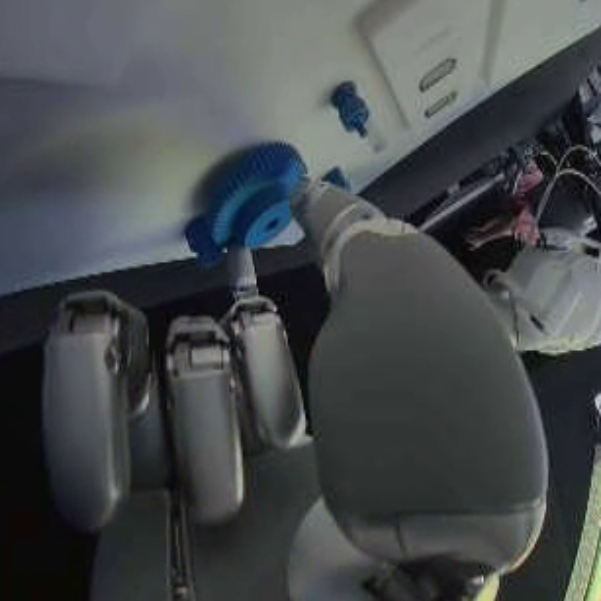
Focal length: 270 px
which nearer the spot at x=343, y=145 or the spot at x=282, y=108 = the spot at x=282, y=108
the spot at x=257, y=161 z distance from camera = 12 cm
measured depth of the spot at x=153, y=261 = 16 cm
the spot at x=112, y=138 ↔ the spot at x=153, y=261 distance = 10 cm
